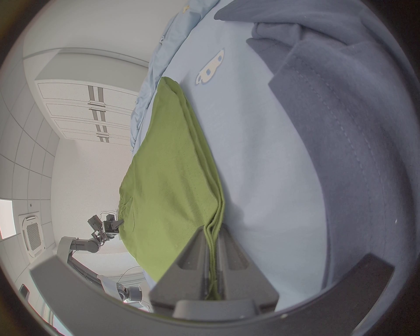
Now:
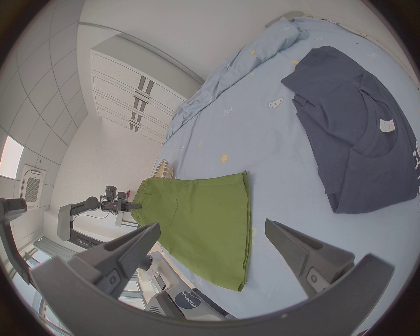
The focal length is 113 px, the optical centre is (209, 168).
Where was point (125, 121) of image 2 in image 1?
[93, 135]
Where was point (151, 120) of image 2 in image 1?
[117, 127]
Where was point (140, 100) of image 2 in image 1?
[97, 111]
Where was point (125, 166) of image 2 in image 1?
[110, 179]
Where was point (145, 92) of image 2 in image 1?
[99, 101]
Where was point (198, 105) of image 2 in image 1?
[143, 102]
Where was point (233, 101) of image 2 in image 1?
hidden
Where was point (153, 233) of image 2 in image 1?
on the gripper
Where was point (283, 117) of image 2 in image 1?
[224, 106]
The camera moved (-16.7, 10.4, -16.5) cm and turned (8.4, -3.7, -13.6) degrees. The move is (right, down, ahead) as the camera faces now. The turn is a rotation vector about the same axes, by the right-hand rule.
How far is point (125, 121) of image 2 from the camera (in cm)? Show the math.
In image 1: (93, 135)
Lens distortion: too large to triangulate
Estimated depth ~ 185.1 cm
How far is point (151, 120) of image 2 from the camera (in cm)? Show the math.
In image 1: (117, 127)
Lens distortion: too large to triangulate
Estimated depth ~ 179.1 cm
